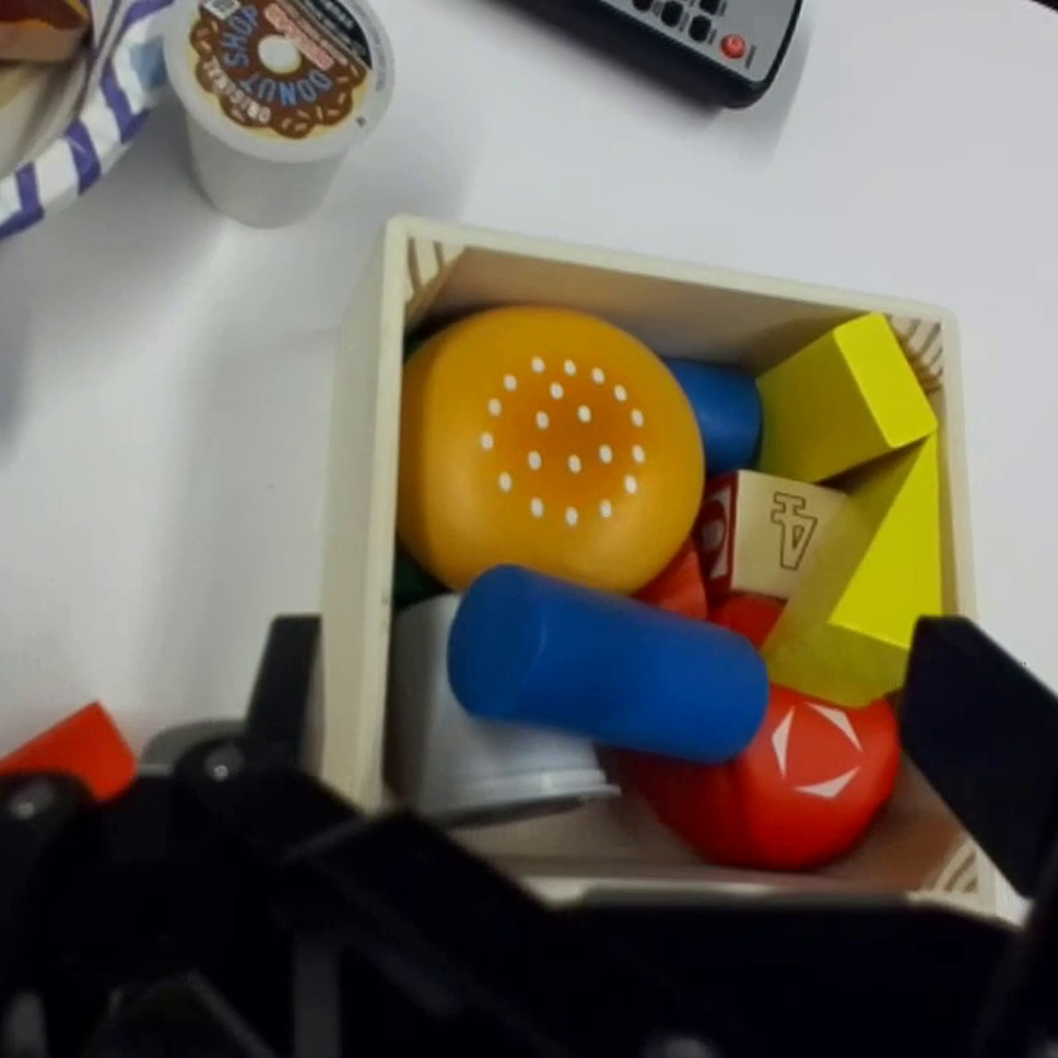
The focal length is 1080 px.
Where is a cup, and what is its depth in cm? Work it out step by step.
Location: (275, 110)
Edge pixels: (185, 113), (382, 113)
Size in pixels = 382 − 185 = 197 px
Actual size ≈ 4.3 cm
Depth = focal length × actual size / size in pixels = 1080 × 4.3 / 197 = 23.6 cm
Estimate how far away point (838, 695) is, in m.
0.232
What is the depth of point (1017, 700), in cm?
13.1
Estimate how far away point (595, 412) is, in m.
0.227
